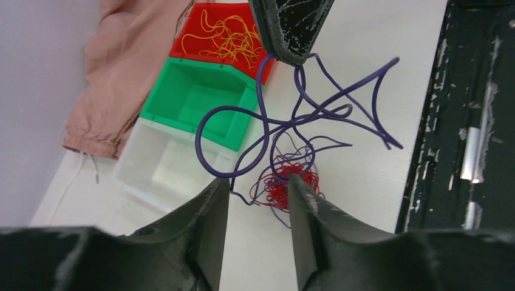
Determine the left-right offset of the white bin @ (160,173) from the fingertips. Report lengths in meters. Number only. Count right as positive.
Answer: -0.189
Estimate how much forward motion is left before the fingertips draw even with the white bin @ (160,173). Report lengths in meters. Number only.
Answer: 0.196
